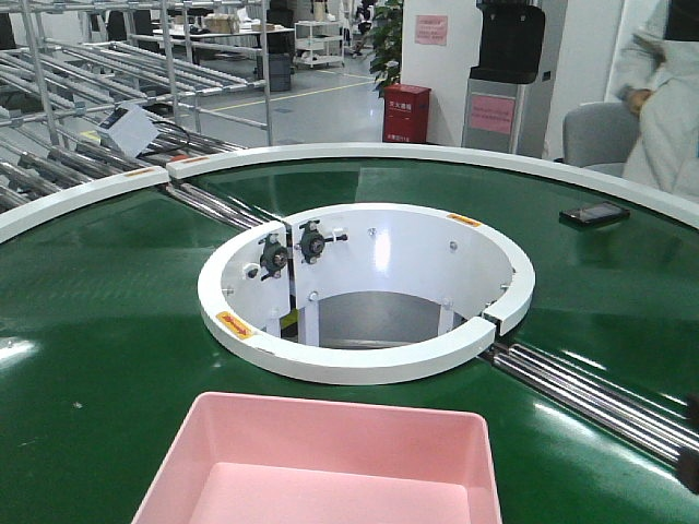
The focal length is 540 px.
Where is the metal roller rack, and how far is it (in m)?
(169, 83), 2.438 m
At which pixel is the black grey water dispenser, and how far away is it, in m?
(510, 100), 3.274 m
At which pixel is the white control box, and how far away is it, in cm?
(129, 130), 191.1 cm
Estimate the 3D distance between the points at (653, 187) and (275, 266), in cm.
106.9
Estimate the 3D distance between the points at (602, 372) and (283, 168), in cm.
119.8
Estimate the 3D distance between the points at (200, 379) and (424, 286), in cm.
67.9
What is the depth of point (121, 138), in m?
1.90
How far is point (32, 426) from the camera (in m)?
0.71
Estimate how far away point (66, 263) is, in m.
1.12
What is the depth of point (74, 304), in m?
0.97
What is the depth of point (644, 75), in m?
1.50
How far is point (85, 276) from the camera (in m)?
1.07
